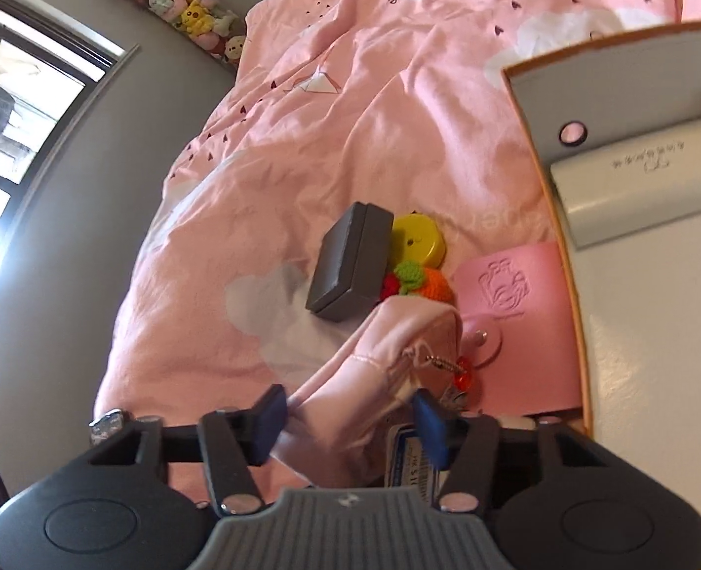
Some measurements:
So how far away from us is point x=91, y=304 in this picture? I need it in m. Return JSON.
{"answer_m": 1.090}
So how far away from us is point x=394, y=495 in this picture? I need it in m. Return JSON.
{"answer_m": 0.054}
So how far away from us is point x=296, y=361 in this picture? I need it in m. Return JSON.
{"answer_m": 0.287}
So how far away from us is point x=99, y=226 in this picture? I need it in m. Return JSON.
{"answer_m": 1.155}
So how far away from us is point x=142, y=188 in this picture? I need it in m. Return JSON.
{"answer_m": 1.325}
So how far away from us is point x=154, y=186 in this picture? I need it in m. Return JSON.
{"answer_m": 1.375}
